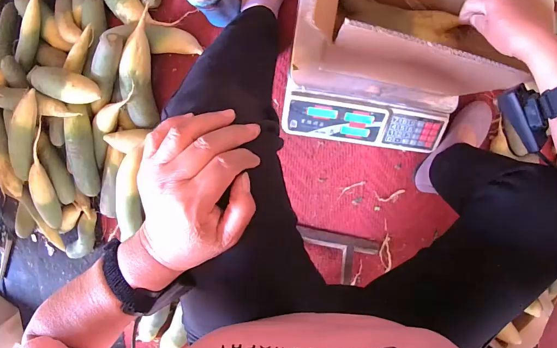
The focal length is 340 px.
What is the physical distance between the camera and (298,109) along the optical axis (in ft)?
2.024

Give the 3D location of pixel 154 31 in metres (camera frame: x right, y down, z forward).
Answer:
(-0.258, -0.283, 0.606)

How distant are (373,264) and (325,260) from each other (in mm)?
117

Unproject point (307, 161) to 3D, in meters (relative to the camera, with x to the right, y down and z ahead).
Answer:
(0.062, -0.028, 0.711)

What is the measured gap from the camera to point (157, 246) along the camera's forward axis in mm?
256

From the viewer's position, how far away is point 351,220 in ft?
2.432

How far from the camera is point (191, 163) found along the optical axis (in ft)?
0.751

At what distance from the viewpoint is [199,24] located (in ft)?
1.973

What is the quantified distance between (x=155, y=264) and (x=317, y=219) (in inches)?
20.42

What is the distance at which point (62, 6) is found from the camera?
585 mm

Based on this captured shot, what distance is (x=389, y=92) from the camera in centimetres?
56.5

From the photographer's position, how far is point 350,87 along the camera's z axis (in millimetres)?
563

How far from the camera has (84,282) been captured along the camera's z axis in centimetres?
27.1

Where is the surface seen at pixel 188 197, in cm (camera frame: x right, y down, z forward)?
(-6.2, 1.7, 22.3)

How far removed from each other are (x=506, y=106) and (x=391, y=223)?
0.483 meters
